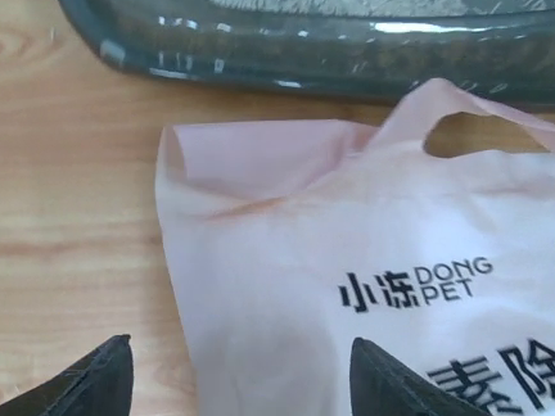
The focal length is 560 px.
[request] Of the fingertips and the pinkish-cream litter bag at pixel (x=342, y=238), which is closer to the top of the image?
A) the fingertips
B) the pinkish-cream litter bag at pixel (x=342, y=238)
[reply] B) the pinkish-cream litter bag at pixel (x=342, y=238)
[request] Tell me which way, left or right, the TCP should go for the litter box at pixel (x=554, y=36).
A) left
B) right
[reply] B) right
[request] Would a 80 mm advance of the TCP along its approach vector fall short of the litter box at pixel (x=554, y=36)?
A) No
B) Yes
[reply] B) Yes
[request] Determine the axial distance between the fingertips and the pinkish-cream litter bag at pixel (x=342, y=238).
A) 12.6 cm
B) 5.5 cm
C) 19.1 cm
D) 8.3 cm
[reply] B) 5.5 cm
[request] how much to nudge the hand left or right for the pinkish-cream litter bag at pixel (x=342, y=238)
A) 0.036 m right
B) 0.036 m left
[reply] A) 0.036 m right
